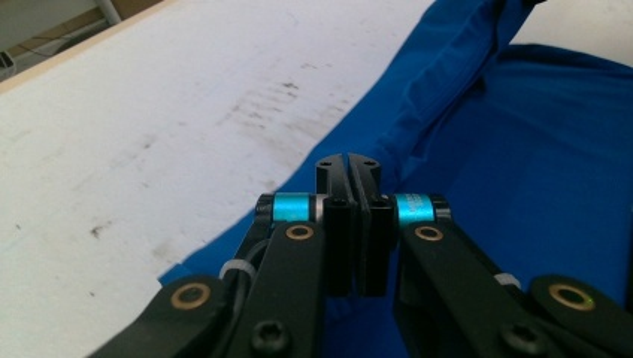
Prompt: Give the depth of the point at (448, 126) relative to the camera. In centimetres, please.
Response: 22.8

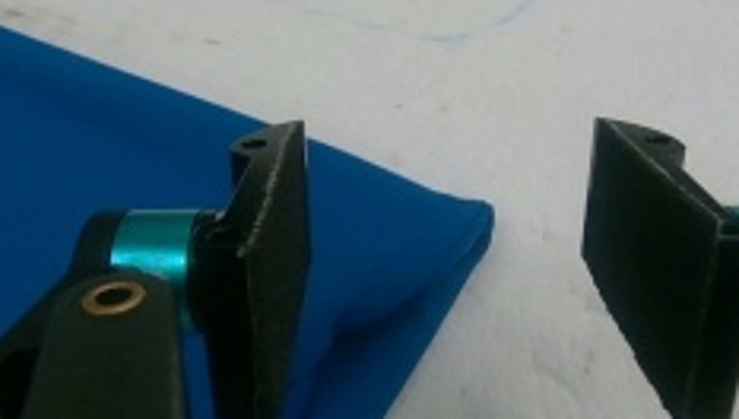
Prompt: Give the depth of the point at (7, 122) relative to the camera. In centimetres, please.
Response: 20.1

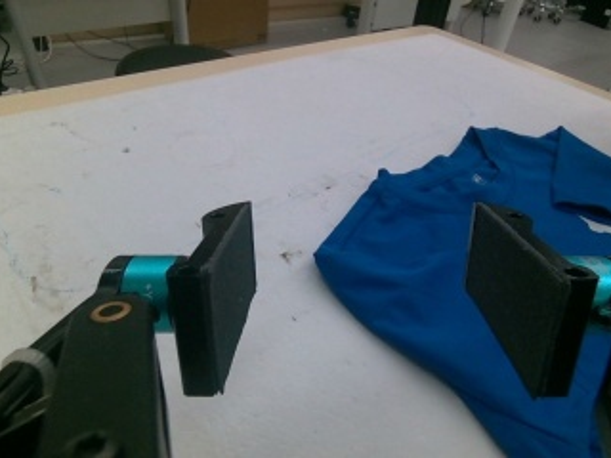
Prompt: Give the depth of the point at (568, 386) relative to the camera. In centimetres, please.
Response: 7.5

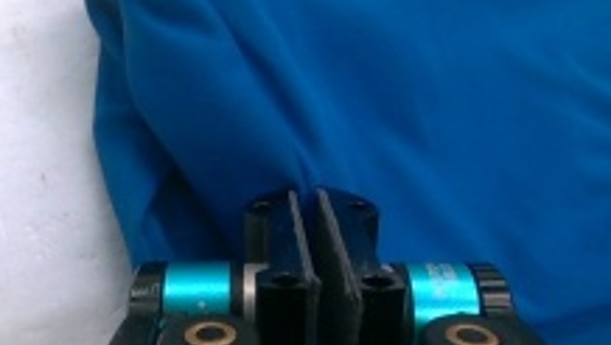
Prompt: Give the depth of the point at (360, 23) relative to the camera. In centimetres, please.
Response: 14.1

